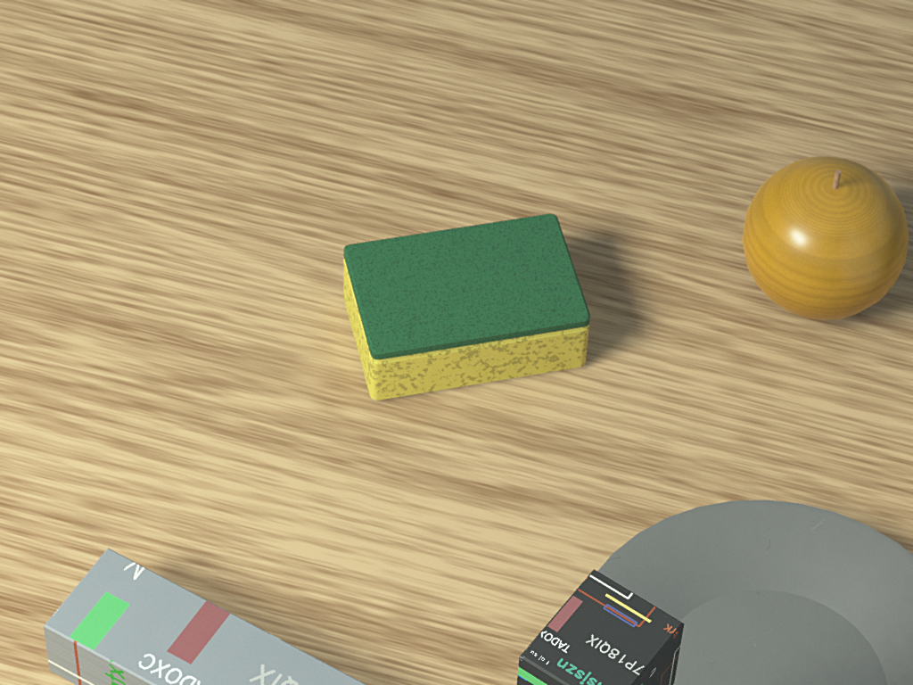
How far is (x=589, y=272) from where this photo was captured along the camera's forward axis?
135.6cm

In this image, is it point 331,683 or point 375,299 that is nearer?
point 331,683

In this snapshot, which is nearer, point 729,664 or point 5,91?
point 729,664

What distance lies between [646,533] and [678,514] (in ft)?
0.058

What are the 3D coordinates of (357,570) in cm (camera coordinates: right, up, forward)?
(-4.2, -9.7, 124.7)

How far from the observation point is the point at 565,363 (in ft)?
4.309

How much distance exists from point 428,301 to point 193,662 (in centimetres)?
21.1

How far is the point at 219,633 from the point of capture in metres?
1.184

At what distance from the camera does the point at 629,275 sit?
1.356 m

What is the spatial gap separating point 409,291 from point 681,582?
0.594ft

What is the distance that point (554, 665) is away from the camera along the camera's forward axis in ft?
3.298

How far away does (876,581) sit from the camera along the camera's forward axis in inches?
48.73

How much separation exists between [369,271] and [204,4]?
8.78 inches

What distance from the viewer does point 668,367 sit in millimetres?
1322

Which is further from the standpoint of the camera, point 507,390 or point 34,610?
point 507,390

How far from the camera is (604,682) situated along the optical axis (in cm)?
100.2

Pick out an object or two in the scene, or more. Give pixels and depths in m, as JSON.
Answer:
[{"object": "sponge", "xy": [464, 306], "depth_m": 1.294}]

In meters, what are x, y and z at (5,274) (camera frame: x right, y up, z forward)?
(-0.207, 0.031, 1.344)
